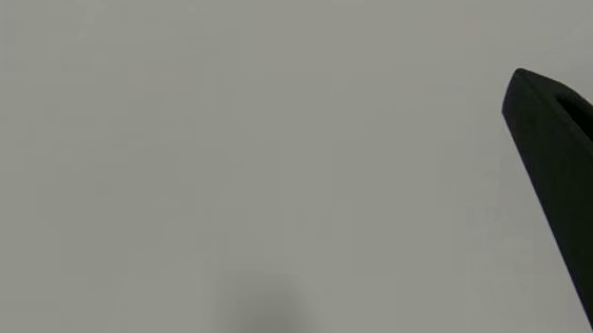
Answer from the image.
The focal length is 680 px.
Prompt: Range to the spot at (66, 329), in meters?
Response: 0.202 meters.

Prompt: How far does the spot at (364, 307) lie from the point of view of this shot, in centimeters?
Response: The camera is 20.8 centimeters from the spot at (364, 307).

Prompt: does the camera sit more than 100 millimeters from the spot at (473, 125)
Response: yep

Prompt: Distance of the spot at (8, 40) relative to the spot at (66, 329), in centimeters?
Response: About 15.6 centimeters, straight-line.

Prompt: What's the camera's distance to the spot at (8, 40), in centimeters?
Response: It's 29.6 centimeters away.

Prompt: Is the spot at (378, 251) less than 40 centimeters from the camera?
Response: yep

